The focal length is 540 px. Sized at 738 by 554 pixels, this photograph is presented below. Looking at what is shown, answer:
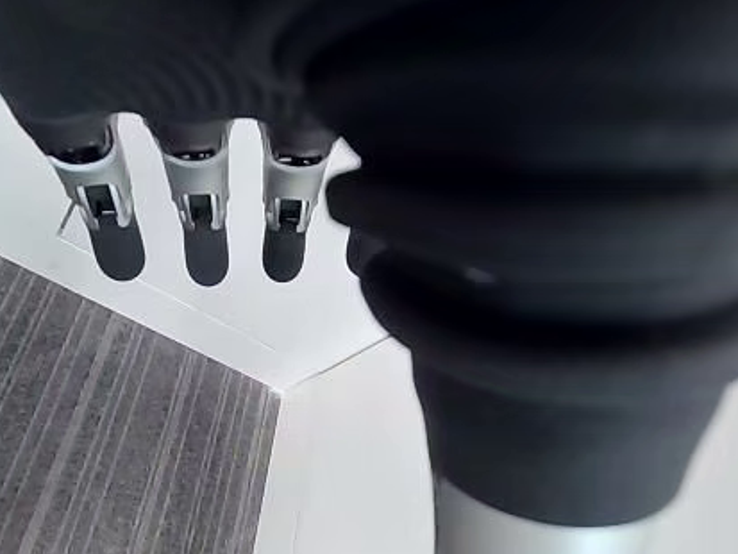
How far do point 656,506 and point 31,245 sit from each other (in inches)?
26.68

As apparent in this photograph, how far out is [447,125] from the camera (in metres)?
0.064

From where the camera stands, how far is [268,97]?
0.083m

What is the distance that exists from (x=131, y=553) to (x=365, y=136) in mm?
681

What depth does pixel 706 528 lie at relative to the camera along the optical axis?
35.2 centimetres

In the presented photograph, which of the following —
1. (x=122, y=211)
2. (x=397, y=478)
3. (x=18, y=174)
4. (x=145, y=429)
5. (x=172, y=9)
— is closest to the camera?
(x=172, y=9)

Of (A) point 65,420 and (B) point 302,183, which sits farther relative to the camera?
(A) point 65,420

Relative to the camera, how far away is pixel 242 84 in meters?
0.080

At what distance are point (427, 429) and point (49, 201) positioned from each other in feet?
1.815

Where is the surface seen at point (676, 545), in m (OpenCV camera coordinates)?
(0.194, 0.171, 0.358)

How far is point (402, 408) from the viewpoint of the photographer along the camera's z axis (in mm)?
607

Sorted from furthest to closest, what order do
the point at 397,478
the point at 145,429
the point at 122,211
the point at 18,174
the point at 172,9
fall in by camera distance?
the point at 145,429 → the point at 397,478 → the point at 18,174 → the point at 122,211 → the point at 172,9

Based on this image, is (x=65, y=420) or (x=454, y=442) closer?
(x=454, y=442)

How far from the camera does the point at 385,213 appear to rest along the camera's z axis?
0.237 ft

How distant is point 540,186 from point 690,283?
0.021 meters

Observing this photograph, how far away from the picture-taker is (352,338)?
2.210ft

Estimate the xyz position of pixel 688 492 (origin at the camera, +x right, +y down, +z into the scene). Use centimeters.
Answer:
(20.5, 14.0, 36.9)

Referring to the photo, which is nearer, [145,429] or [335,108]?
[335,108]

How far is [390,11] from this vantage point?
0.203 feet

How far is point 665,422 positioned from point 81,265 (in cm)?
66.4

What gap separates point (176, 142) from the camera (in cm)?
13.9

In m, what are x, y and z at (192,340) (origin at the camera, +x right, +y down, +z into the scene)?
(-0.249, 0.086, 0.734)
